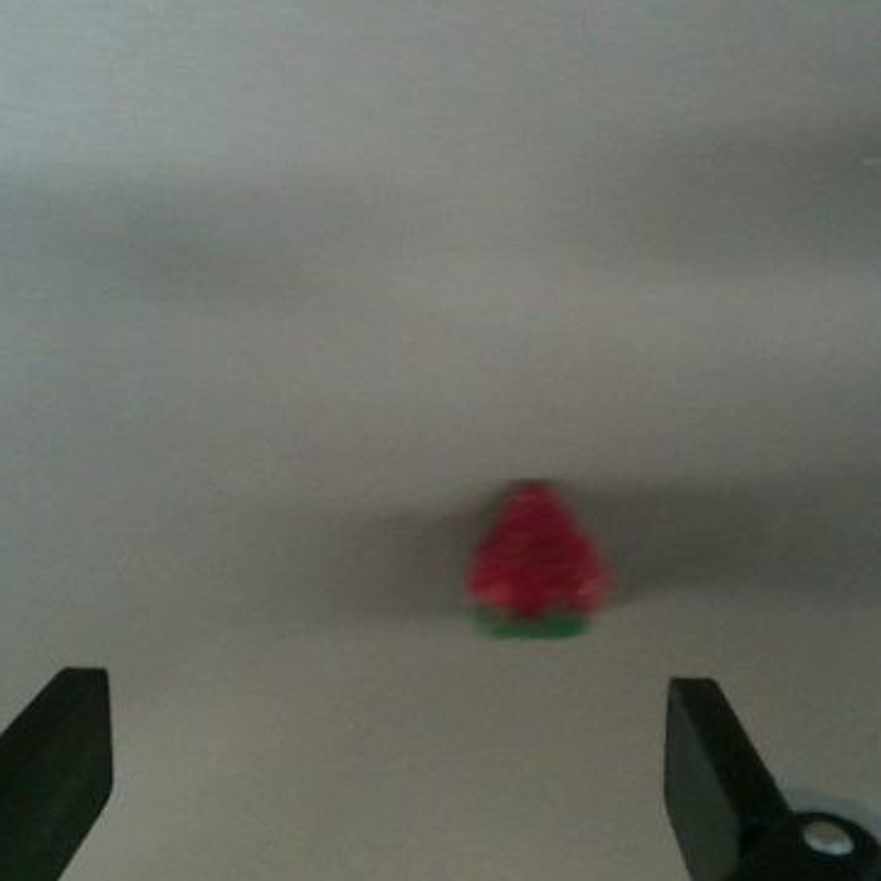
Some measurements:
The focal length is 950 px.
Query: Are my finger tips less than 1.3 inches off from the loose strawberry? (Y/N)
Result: N.
